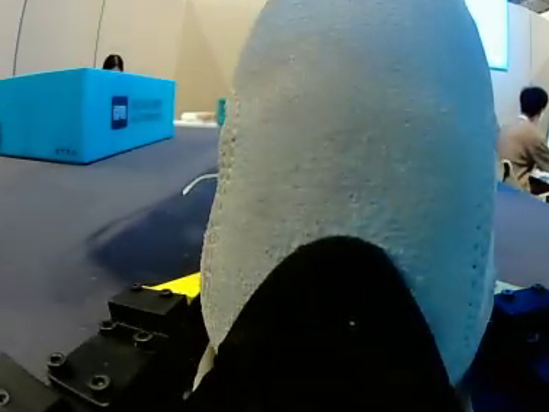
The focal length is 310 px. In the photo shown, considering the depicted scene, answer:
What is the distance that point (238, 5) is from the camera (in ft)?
7.226

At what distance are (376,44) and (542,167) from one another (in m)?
2.211

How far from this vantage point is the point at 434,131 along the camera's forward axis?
1.82 inches

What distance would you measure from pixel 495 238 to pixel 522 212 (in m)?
0.103

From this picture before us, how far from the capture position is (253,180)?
0.058m

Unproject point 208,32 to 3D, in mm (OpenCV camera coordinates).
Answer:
(-639, -1451, 2320)

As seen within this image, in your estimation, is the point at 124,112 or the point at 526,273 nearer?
the point at 526,273

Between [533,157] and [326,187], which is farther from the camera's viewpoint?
[533,157]

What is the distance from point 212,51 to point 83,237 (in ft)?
8.457

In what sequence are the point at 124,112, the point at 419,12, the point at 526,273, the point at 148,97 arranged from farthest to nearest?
1. the point at 148,97
2. the point at 124,112
3. the point at 526,273
4. the point at 419,12

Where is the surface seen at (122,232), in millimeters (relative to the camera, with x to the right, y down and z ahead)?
(-116, 24, 213)

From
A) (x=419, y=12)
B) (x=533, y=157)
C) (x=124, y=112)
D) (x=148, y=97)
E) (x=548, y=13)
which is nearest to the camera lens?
(x=419, y=12)

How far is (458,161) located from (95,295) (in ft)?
0.552

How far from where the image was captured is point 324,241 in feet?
0.171

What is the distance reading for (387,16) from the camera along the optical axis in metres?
0.045

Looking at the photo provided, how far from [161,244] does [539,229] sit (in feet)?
1.057

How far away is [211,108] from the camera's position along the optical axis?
2526mm

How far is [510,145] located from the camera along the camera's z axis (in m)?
1.462

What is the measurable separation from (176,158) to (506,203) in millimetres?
478

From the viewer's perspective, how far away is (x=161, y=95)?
63.0cm

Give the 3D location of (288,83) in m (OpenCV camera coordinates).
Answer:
(0.002, -0.022, 0.053)

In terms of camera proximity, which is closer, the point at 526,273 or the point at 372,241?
the point at 372,241

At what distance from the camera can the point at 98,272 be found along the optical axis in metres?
0.159
